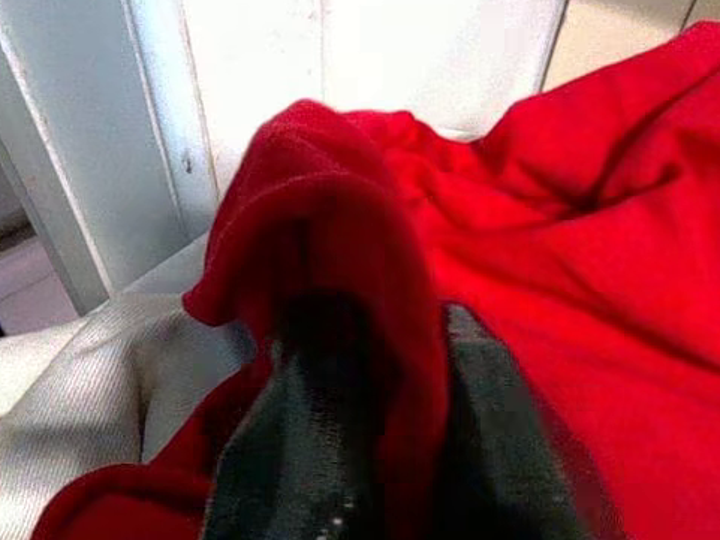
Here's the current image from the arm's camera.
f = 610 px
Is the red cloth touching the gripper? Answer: Yes, it is.
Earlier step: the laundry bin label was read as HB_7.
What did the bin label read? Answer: HB_7
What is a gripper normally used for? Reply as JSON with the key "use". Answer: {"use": "grasping and holding objects"}
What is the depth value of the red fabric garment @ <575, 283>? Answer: around 11.7 cm
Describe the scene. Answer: A bunched-up piece of cloth fills much of the view, with part of it folded over the dark fingers of a gripper at the bottom. A paler, ribbed-looking fabric lies to the left. Behind them are white and pale grey panels.
